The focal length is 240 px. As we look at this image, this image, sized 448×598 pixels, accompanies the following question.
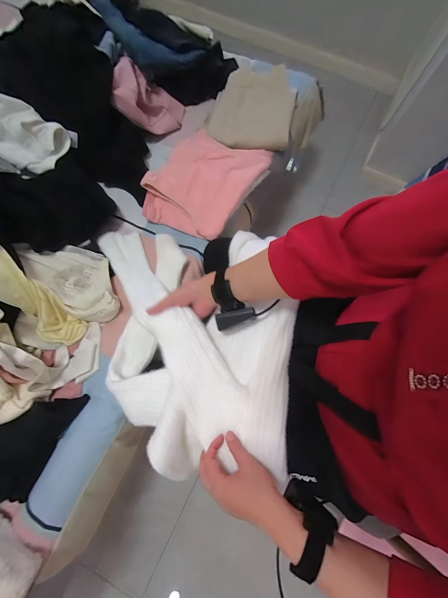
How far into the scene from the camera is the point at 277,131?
83.6cm

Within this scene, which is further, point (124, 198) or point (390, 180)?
point (390, 180)

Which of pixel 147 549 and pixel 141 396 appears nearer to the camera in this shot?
pixel 141 396

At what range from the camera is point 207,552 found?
828 millimetres

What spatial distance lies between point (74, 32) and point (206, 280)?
0.697 meters

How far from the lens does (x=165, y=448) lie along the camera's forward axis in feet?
1.211

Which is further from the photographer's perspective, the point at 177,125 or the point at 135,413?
the point at 177,125

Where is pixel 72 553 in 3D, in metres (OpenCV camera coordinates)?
(-0.301, 0.504, 0.481)

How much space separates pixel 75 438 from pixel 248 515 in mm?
393

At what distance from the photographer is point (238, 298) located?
40.8 centimetres

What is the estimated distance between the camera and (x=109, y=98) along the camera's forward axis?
656mm

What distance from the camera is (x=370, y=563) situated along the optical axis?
0.861ft

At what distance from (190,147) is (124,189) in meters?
0.237

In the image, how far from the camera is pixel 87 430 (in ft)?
1.670

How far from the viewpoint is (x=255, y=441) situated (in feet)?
1.188

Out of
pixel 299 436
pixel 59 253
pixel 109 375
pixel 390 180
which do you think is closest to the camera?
pixel 299 436

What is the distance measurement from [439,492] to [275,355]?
0.251 metres

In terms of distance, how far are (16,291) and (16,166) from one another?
33.7 cm

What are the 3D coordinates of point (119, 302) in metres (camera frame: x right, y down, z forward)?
(-0.250, 0.009, 0.578)

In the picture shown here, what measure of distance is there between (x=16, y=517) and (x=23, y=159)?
0.770 metres

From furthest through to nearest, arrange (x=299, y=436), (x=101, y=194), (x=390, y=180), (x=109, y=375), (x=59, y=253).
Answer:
1. (x=390, y=180)
2. (x=101, y=194)
3. (x=59, y=253)
4. (x=109, y=375)
5. (x=299, y=436)

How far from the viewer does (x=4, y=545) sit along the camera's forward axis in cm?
40.5

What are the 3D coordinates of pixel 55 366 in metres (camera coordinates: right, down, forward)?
(-0.379, 0.151, 0.545)
